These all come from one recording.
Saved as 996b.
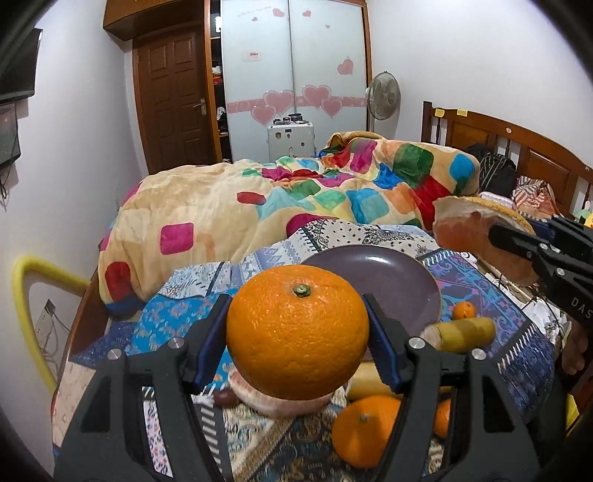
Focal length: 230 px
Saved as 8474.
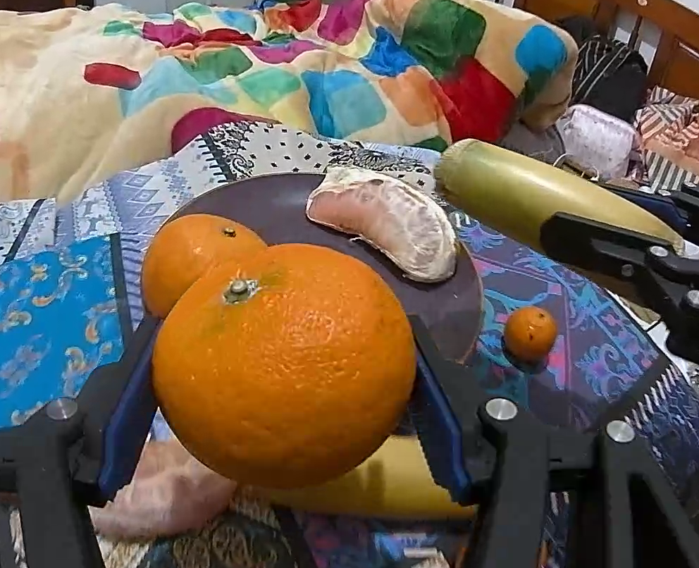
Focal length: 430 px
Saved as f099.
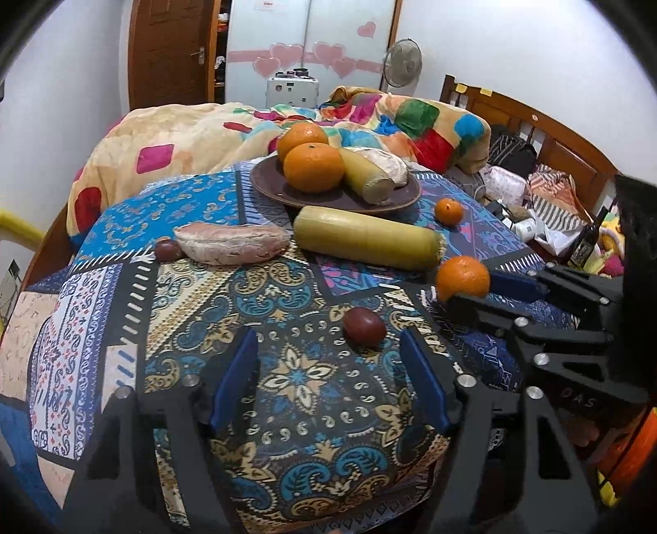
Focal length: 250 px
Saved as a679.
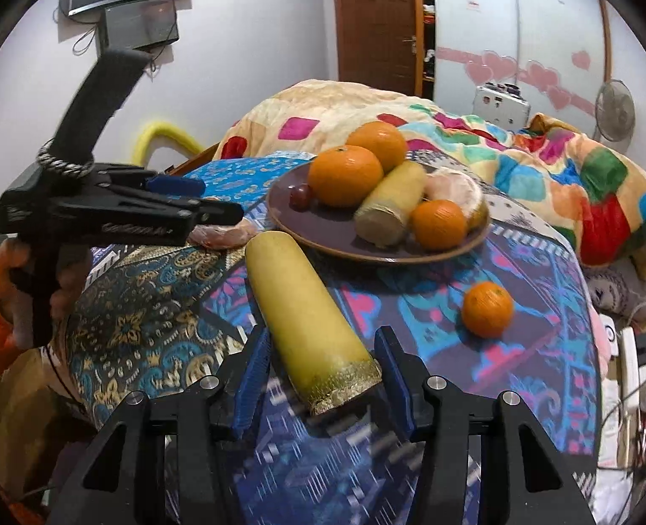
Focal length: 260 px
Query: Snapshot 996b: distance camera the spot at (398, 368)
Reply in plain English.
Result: Estimated at 6.3 cm.
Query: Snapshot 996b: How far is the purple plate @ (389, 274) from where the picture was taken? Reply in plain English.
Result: It's roughly 29.7 cm from the lens.
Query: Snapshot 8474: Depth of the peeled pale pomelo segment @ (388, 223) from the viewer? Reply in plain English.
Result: The depth is 27.5 cm.
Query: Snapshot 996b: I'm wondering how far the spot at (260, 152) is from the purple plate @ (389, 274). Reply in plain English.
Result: 188.7 cm
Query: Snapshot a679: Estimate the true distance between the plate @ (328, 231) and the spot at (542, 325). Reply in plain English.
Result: Estimated: 17.3 cm.
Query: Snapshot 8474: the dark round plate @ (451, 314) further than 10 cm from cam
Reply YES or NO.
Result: YES
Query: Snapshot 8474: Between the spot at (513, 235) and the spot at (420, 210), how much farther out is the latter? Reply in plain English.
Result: My estimate is 10.4 cm.
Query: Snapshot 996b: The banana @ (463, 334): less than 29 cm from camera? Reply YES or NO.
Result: YES
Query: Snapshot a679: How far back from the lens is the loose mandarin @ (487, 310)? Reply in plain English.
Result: Its depth is about 11.7 cm.
